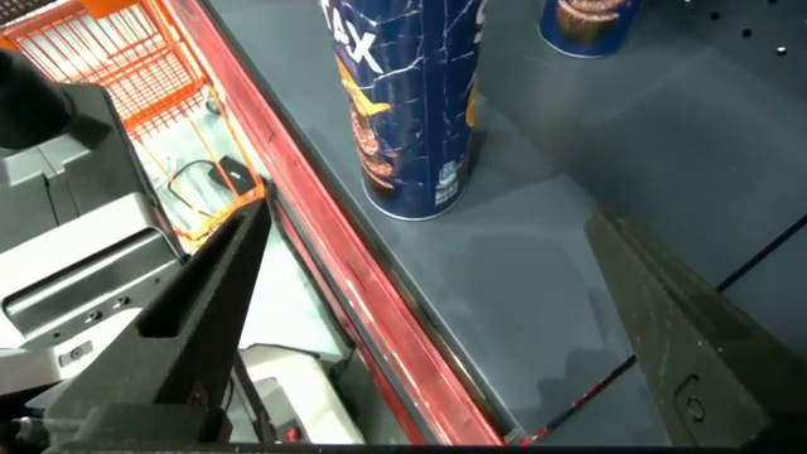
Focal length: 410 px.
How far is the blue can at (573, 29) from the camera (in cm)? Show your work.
True size: about 6.1 cm
Endpoints: (540, 29), (628, 29)
Size in the image = 628 - 540 = 88 px
Depth = focal length * true size / size in the image = 410 * 6.1 / 88 = 28.4 cm
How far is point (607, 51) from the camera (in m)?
0.31
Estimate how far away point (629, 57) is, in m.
0.31
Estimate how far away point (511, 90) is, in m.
0.31
